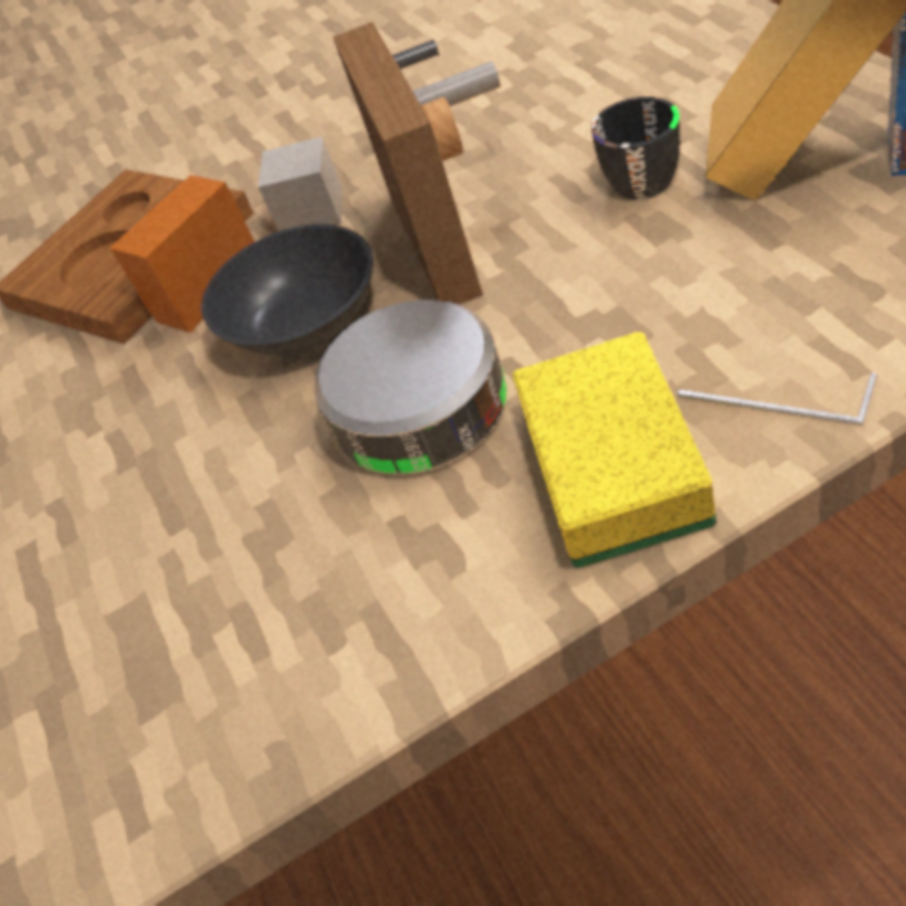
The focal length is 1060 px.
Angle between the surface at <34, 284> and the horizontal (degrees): 0 deg
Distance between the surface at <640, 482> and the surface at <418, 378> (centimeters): 11.6 cm
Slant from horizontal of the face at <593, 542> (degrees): 89 deg
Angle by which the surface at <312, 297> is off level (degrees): 0 deg
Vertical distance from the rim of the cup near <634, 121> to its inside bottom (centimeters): 3.6 cm
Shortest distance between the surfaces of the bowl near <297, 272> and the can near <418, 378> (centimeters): 1.6 cm
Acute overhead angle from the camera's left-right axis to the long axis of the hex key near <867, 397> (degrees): 26 deg
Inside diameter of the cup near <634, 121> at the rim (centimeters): 4.1 cm
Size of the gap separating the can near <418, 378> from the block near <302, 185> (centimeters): 12.9 cm
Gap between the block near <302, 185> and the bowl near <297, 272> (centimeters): 3.4 cm
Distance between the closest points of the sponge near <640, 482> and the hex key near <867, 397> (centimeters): 0.7 cm
